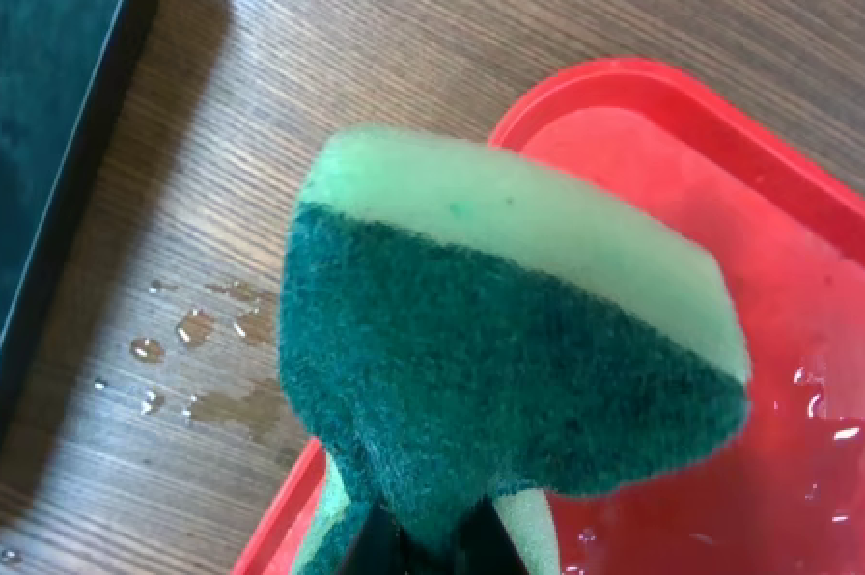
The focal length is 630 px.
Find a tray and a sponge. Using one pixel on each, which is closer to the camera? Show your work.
Tray: at (746, 552), depth ≈ 26.7 cm
Sponge: at (514, 352), depth ≈ 7.9 cm
Depths: 7.9 < 26.7
Closer: sponge
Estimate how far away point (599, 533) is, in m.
0.26
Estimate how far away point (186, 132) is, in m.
0.21
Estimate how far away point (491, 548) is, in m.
0.07
